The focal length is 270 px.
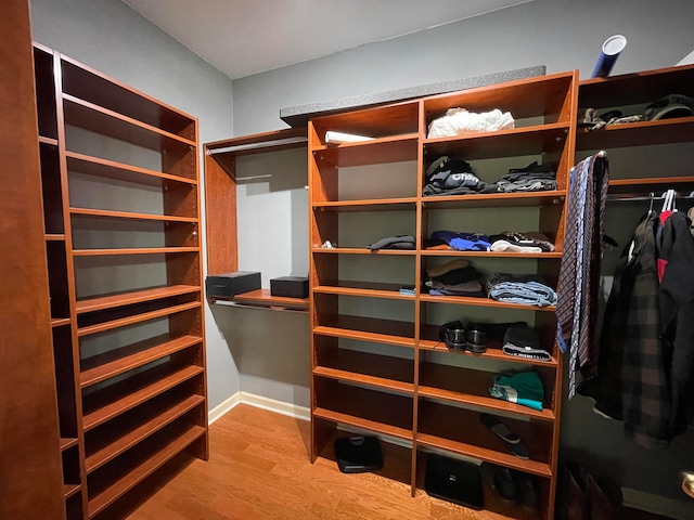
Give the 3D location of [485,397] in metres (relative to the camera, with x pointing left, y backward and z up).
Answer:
(-0.73, -1.44, -0.73)

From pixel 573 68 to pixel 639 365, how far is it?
1.49 metres

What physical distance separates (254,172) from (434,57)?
1517mm

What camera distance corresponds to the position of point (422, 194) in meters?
1.44

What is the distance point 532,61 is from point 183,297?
258cm

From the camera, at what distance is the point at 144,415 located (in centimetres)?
159

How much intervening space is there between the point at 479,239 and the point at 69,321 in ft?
6.30

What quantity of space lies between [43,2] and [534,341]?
2.82 meters

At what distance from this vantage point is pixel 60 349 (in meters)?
1.17

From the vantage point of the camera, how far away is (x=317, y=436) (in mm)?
1811

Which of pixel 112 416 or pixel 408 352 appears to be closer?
pixel 112 416

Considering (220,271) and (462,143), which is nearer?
(462,143)

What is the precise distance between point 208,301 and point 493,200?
2.08 m

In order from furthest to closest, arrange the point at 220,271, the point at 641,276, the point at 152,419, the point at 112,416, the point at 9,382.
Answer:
the point at 220,271 > the point at 152,419 > the point at 112,416 > the point at 641,276 > the point at 9,382

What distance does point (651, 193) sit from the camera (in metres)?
1.28

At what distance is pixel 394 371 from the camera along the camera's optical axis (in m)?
1.73

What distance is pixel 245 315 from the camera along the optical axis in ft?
7.73

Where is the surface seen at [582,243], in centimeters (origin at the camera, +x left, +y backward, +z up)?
(-86, -100, 6)

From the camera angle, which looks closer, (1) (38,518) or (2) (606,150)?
(1) (38,518)

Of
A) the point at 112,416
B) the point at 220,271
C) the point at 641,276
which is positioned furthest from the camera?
the point at 220,271

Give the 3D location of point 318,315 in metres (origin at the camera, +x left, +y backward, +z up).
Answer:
(0.19, -1.76, -0.36)

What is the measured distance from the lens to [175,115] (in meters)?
1.64

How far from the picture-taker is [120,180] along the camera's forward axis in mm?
1596
